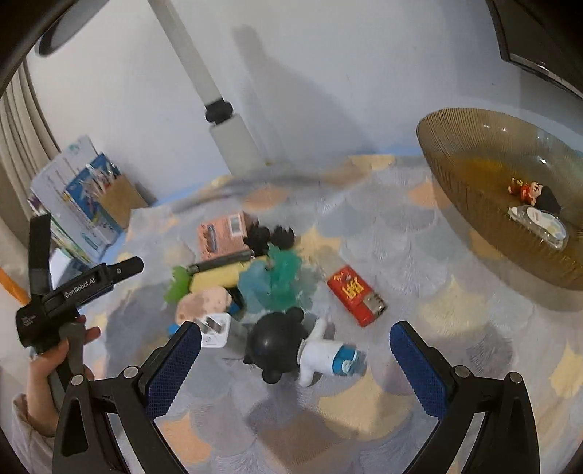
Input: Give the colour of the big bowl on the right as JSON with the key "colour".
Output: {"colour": "brown"}
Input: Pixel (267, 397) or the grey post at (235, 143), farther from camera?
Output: grey post at (235, 143)
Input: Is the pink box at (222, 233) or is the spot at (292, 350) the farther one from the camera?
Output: pink box
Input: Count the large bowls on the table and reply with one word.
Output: One
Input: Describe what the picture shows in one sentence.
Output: A pile of small assorted objects sits on a light tabletop beside a big bowl, with gripper fingers in the foreground and a hand holding a black device at the left.
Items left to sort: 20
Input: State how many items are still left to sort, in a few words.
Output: 20 items left
